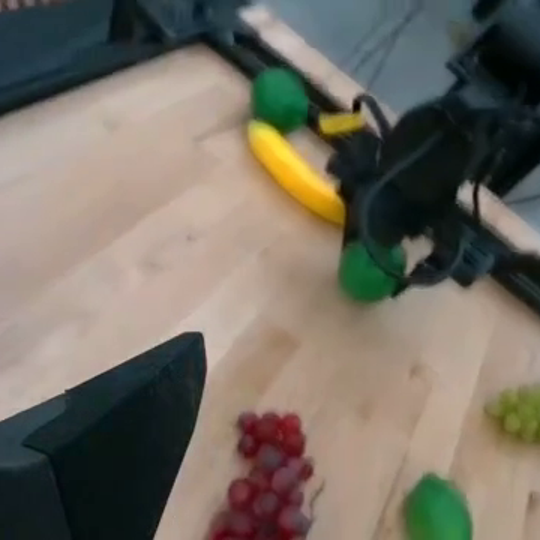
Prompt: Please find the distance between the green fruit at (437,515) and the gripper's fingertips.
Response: I estimate 336 mm.

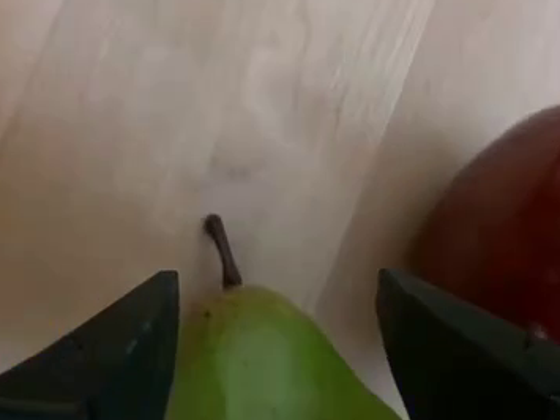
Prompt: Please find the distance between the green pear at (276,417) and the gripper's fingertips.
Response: I estimate 26 mm.

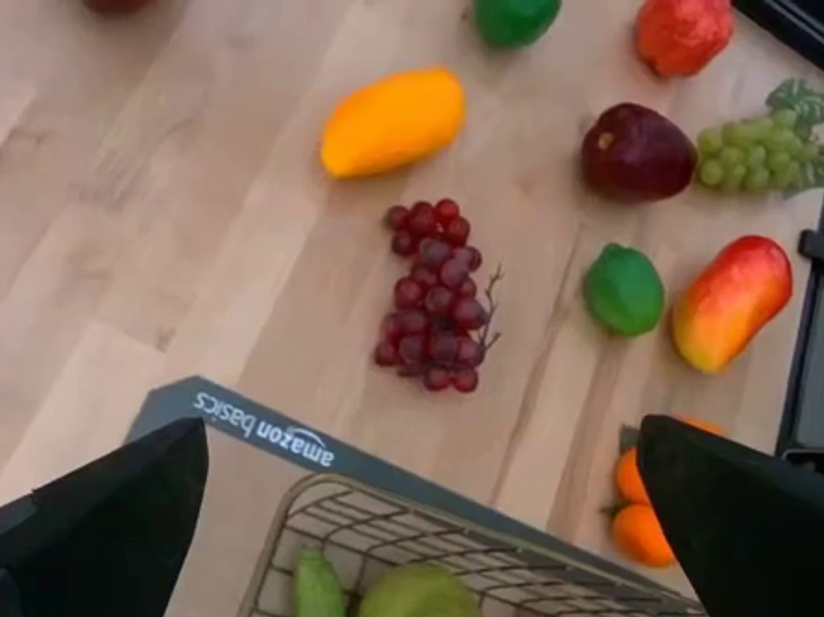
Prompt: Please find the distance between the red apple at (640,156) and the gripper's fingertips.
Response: I estimate 403 mm.

